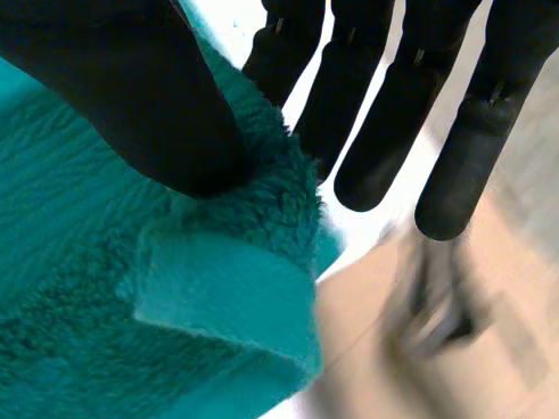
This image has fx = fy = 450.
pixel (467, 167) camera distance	11.5 centimeters
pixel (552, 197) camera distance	53.4 centimeters
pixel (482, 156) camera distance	11.5 centimeters
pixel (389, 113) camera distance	12.7 centimeters
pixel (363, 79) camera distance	13.3 centimeters
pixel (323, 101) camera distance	13.3 centimeters
